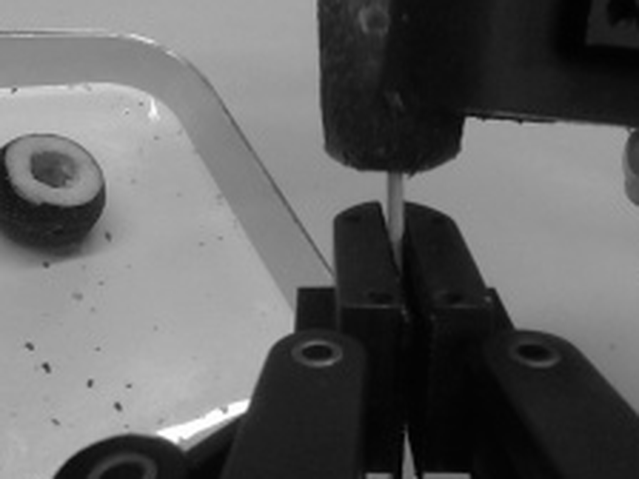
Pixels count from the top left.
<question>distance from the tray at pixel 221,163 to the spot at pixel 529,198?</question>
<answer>16.0 centimetres</answer>
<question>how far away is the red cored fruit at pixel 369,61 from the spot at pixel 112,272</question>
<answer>12.9 centimetres</answer>
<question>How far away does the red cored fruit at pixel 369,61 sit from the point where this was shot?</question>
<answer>6.9 centimetres</answer>
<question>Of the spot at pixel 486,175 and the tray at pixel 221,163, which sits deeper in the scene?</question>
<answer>the spot at pixel 486,175</answer>
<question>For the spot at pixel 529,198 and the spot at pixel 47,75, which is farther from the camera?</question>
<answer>the spot at pixel 529,198</answer>
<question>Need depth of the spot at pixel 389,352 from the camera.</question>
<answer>7.5 centimetres</answer>
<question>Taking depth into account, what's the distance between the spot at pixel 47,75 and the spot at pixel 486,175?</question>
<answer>19.6 centimetres</answer>
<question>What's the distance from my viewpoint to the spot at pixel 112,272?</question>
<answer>17.6 centimetres</answer>
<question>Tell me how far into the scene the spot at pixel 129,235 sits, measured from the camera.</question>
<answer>18.6 centimetres</answer>
